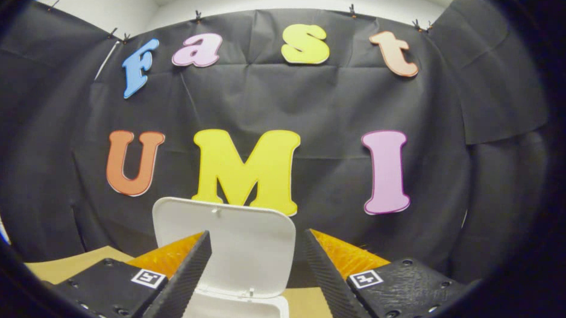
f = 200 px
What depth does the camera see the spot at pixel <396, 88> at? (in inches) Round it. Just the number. 22
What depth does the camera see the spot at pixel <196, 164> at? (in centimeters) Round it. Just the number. 61
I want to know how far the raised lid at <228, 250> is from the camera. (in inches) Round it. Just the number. 9
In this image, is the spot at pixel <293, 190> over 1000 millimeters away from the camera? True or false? false
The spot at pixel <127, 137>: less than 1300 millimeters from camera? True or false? true
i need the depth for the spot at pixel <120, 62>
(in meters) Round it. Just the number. 0.64
